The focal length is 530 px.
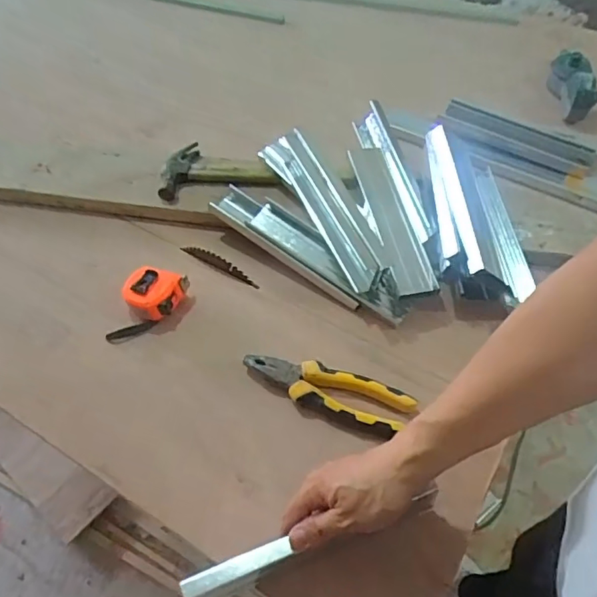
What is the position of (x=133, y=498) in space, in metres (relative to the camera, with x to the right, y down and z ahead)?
(-0.167, 0.202, 0.535)

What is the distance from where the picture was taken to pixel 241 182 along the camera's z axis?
0.753m

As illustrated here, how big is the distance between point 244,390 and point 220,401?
29 mm

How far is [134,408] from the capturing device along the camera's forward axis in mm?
583

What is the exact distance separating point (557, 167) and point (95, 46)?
81.9 centimetres

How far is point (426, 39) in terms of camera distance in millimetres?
1110

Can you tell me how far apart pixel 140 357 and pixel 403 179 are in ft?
1.325

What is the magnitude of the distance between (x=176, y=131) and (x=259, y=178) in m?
0.221

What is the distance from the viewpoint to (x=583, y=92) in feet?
2.760

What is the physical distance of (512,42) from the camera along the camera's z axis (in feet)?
3.429

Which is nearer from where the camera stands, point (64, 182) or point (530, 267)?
point (530, 267)

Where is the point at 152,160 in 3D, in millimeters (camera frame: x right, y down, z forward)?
(-223, -211, 806)

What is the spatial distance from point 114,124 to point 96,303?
366 millimetres

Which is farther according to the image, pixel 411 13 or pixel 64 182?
pixel 411 13

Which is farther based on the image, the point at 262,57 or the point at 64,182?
the point at 262,57

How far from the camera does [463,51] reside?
1.092 meters

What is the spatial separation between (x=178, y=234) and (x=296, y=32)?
0.577 m

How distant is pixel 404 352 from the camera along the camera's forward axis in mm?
635

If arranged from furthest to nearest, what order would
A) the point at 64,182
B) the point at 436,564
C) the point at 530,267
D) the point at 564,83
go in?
the point at 564,83, the point at 64,182, the point at 530,267, the point at 436,564

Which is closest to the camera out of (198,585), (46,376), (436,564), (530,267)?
(198,585)

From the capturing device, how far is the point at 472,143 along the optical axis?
0.805m

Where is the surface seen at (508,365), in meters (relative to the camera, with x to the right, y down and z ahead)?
(0.153, 0.049, 0.384)

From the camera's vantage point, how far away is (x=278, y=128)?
0.862 m
